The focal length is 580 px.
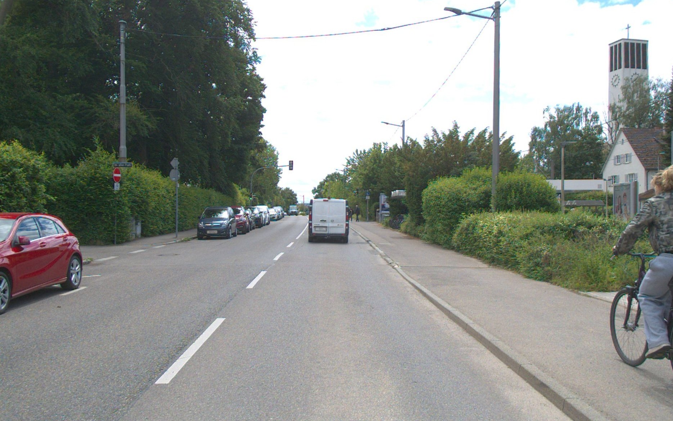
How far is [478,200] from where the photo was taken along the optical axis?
2314cm

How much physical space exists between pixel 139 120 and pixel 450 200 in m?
22.7

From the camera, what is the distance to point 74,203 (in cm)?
2361

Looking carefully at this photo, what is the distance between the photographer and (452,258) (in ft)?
61.1

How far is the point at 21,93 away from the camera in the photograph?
30.4 m

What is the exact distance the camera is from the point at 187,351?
6120 millimetres

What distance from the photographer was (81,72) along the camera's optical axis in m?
33.9

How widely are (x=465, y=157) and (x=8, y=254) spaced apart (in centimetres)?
2446

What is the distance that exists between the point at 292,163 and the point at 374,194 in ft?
33.6

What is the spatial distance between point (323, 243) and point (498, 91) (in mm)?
9803

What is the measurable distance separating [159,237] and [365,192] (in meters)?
43.3

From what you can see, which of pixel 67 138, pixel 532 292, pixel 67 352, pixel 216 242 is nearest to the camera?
pixel 67 352

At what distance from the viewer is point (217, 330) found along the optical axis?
724 centimetres

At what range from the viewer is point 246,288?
441 inches

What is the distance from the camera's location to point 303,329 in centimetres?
749

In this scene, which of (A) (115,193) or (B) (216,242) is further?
(B) (216,242)

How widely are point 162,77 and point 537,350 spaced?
3815 centimetres

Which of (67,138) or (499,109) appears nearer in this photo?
(499,109)

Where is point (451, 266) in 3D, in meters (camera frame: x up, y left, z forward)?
(-1.46, -3.17, 15.97)

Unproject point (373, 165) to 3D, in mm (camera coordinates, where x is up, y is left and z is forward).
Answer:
(5078, -4399, 68876)

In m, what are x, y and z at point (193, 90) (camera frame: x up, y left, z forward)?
(7.99, 10.02, 40.70)

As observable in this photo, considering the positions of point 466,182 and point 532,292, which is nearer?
point 532,292

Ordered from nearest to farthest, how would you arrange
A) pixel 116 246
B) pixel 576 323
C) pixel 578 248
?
pixel 576 323, pixel 578 248, pixel 116 246
